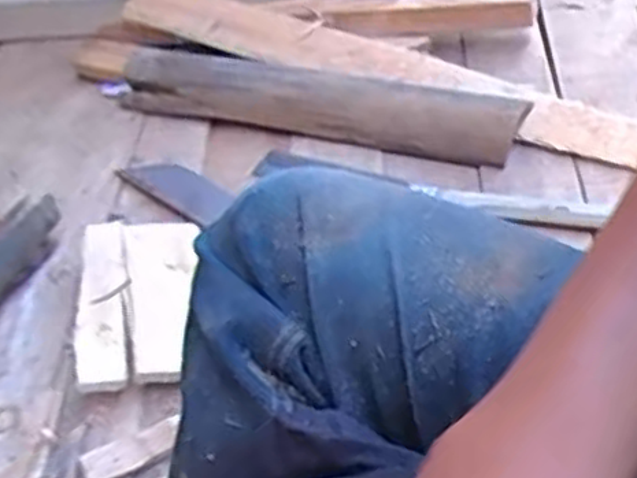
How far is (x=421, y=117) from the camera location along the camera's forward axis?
0.821 m

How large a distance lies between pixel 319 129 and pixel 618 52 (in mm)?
332

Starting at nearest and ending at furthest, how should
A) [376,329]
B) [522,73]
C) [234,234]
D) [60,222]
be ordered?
[376,329], [234,234], [60,222], [522,73]

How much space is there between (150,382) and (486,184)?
1.098 feet

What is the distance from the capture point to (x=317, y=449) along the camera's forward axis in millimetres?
366

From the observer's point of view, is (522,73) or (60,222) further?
(522,73)

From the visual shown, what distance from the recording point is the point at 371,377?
0.397 meters

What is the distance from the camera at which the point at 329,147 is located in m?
0.860

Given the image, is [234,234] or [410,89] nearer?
[234,234]

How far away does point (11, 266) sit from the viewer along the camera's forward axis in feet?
2.494

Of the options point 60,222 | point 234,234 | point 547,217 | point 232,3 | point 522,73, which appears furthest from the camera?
point 232,3

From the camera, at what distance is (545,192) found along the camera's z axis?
2.444 ft

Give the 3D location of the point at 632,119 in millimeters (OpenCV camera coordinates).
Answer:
(295, -114, 774)

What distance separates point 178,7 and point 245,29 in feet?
0.343

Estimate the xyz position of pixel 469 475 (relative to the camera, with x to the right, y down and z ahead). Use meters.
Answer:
(0.040, 0.063, 0.220)

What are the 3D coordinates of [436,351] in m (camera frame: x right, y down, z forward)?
(0.054, 0.052, 0.387)

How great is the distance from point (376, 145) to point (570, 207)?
21.2 centimetres

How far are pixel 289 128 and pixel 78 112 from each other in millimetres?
263

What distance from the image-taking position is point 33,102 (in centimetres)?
104.3

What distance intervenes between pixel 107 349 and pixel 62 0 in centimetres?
63.0

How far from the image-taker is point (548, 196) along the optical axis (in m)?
0.738

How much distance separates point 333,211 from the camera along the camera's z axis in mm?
443

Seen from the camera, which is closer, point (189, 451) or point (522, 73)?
point (189, 451)
